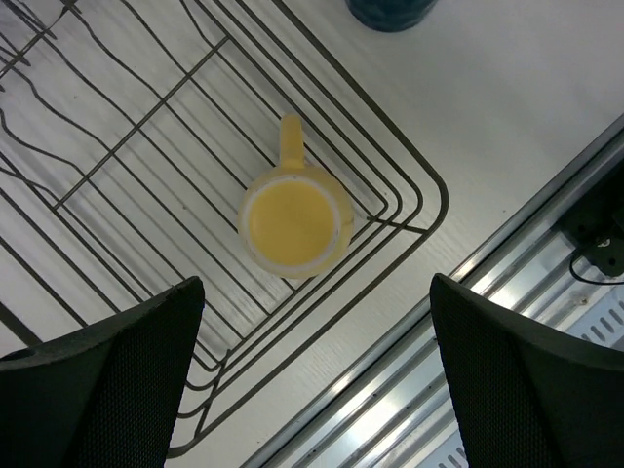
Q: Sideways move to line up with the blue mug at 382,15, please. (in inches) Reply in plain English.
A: Laterally, the blue mug at 382,15 lies away from the gripper tips by 2.1 inches right.
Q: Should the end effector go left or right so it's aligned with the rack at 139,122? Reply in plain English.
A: Aligning the TCP with the rack at 139,122 requires a shift to the left.
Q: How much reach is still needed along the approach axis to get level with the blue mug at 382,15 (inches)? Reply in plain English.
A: Along the tool axis, the blue mug at 382,15 sits beyond the tool tip by 9.6 inches.
